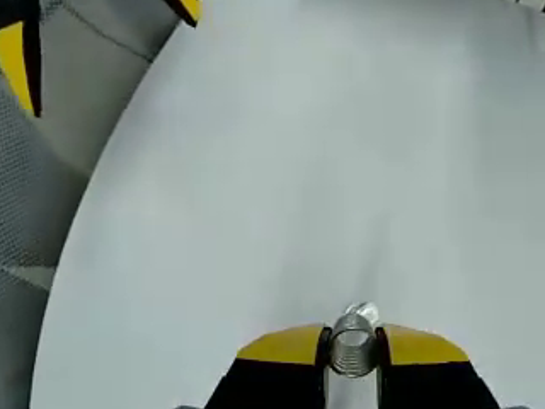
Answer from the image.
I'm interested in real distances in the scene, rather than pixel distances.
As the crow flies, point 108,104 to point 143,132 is 6.9 cm.
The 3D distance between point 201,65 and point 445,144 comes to 21.3 cm.
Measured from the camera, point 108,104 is 31.0 cm away.
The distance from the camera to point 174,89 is 29.0 cm.
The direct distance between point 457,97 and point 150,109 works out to 25.3 cm.
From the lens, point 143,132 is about 28.0 cm away.
